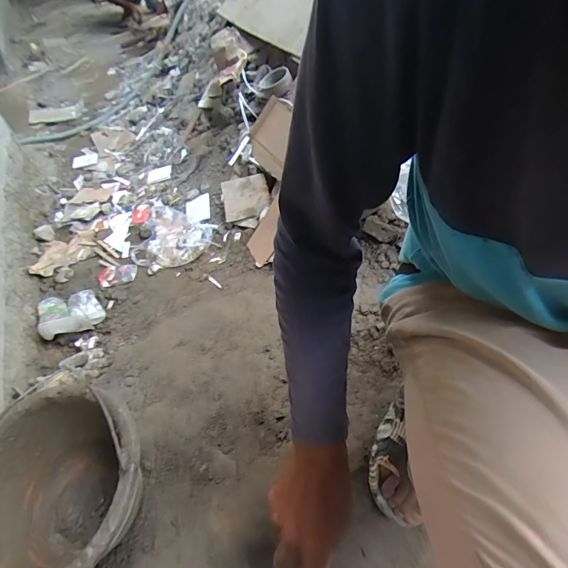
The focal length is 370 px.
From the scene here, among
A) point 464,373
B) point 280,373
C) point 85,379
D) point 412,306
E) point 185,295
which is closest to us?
point 464,373

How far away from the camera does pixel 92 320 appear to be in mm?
1015

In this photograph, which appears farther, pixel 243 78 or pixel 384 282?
pixel 243 78

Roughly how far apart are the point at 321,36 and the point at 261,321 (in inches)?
25.92

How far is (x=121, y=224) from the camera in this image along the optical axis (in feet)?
4.317

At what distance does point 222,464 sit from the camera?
0.621m

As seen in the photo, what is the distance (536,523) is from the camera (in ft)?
0.593

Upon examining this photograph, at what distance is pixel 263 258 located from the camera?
1032mm

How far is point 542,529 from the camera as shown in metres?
0.178

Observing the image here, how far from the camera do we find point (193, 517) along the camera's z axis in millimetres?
559

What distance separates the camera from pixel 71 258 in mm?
1222

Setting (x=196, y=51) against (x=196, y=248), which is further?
(x=196, y=51)

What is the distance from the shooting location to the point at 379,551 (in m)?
0.556

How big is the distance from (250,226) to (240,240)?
55 mm

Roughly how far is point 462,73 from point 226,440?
627 millimetres

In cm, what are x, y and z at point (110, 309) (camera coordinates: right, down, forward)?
(-49.2, 7.2, 106.0)

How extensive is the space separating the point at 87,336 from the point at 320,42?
0.972 metres

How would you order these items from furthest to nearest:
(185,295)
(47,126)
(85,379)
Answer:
(47,126), (185,295), (85,379)

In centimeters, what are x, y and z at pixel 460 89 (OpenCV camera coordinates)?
(9.3, -10.3, 19.8)

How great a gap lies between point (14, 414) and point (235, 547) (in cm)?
36.7

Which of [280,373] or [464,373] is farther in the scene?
[280,373]

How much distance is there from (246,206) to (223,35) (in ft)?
2.123

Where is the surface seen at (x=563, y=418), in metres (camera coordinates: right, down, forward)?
(0.163, 0.078, 0.218)
